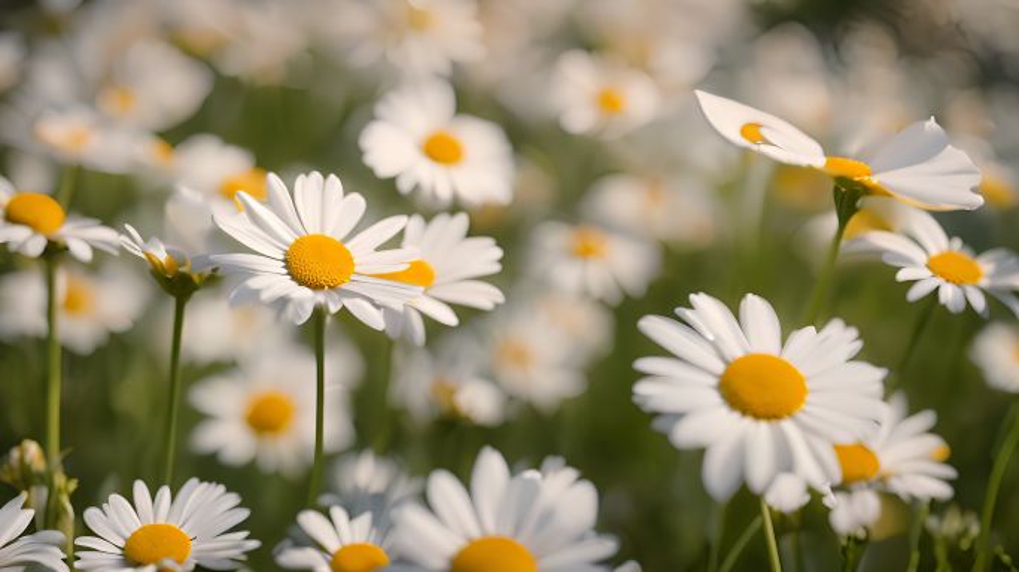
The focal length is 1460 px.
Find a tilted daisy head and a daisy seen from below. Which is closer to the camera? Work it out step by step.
Tilted daisy head: at (759, 392), depth: about 25.7 cm
Daisy seen from below: at (875, 172), depth: about 29.9 cm
Depths: 25.7 < 29.9
Answer: tilted daisy head
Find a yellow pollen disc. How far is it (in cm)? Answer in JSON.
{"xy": [763, 386], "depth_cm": 25.8}
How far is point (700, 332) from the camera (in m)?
0.271
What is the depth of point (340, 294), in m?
0.273
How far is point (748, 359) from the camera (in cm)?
26.4
